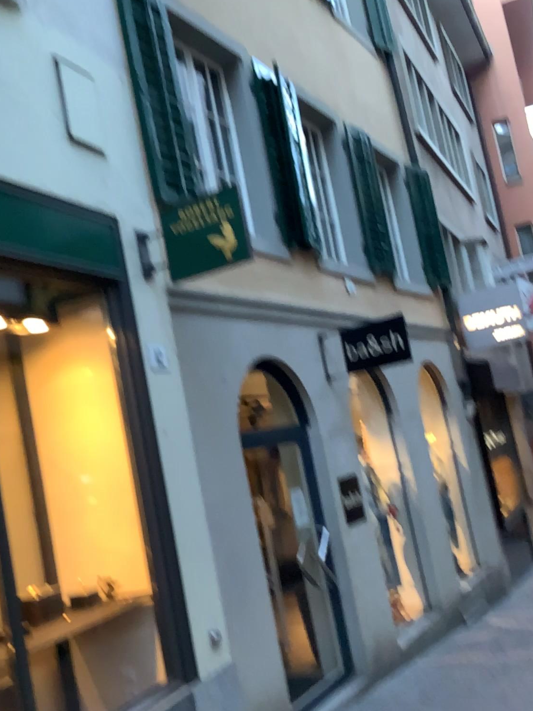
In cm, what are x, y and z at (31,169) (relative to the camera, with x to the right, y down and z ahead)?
(-118, -94, 390)

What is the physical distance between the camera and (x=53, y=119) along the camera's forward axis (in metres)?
4.18

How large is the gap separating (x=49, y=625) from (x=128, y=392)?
4.33 ft

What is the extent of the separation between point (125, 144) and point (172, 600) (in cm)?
273

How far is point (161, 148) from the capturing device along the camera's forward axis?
4.74m

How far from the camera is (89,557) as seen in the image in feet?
14.5

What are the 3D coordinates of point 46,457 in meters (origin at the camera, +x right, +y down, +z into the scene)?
(-1.31, 0.60, 4.55)

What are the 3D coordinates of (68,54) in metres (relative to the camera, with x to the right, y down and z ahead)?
(-1.14, -1.72, 4.44)

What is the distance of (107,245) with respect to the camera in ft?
14.4

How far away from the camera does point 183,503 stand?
14.8 ft

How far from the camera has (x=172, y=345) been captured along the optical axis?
4790mm

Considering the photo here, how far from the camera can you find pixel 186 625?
427cm

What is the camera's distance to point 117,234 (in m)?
4.49

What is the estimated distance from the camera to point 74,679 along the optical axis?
437 cm

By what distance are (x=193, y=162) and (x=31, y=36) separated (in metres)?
1.13

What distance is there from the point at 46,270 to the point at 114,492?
4.38 feet
